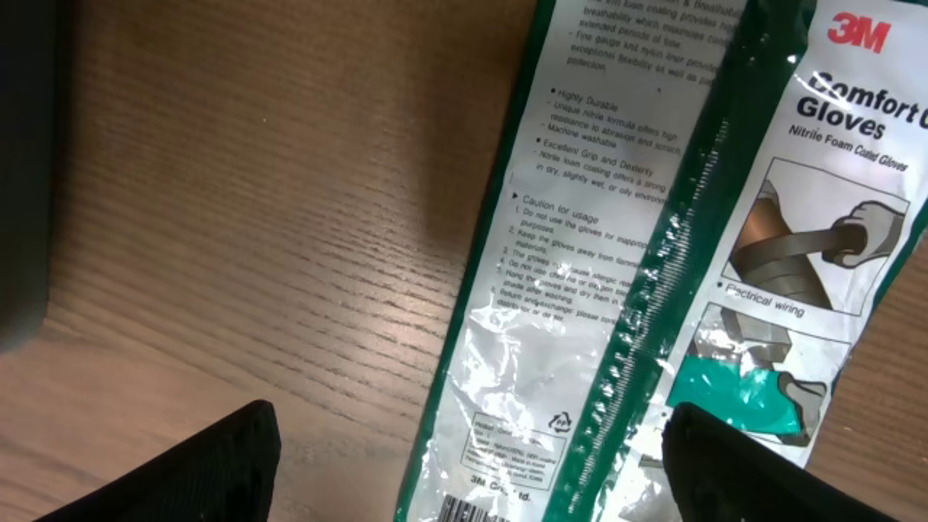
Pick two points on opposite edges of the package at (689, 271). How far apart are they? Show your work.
Physical size ≈ 12.6 cm
Edges: (482, 213), (866, 321)
Size in the image = √((866 - 482)² + (321 - 213)²) = 399 px
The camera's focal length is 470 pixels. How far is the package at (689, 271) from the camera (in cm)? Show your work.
Distance = focal length × physical size / size in the image = 470 × 12.6 / 399 = 14.8 cm
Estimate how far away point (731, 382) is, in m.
0.15
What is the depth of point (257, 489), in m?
0.09
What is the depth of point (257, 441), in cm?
9.2
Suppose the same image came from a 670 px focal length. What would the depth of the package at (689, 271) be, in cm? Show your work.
Distance = focal length × physical size / size in the image = 670 × 12.6 / 399 = 21.2 cm
